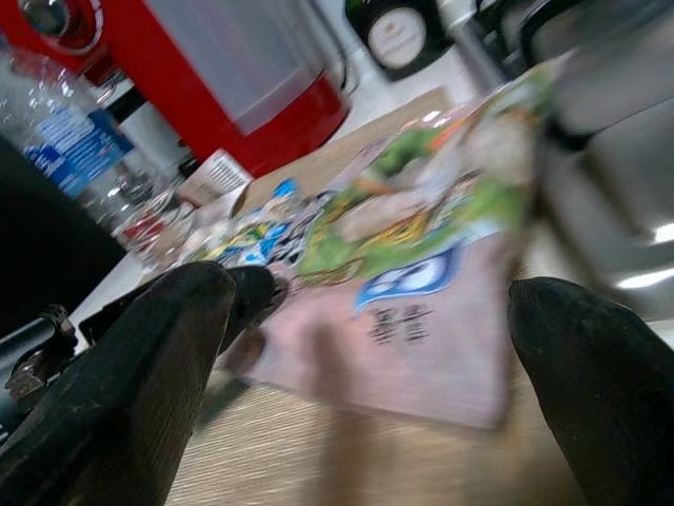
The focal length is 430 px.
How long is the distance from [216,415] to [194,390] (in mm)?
97

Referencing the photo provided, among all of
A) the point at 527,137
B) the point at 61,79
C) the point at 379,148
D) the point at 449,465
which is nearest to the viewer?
the point at 449,465

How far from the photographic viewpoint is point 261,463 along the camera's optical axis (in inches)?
5.34

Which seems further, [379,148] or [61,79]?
[61,79]

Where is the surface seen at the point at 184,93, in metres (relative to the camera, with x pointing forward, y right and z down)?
(0.404, -0.143, -0.149)

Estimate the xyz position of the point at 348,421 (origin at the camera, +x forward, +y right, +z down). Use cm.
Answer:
(12.7, 0.4, 5.1)

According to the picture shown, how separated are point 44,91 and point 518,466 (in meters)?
0.343

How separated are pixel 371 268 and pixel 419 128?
10.2 cm

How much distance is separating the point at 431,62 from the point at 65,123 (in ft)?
1.150

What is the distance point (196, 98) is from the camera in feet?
1.333

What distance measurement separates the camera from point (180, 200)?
342 millimetres

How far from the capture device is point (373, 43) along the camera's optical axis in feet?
1.484

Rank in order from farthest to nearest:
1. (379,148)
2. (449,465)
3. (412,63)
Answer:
(412,63)
(379,148)
(449,465)

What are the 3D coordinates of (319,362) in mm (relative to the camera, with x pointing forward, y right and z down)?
(139, -5, 37)

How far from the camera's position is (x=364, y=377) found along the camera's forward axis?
125 mm

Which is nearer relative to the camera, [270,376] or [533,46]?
[270,376]

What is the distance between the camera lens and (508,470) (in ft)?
0.301

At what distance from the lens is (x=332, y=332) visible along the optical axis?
13.9cm

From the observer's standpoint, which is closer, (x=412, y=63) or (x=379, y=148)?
(x=379, y=148)

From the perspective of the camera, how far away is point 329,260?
0.173m

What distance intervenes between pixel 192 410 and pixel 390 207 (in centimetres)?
11.8

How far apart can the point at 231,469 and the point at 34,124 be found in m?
0.270

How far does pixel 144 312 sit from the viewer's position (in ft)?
0.231
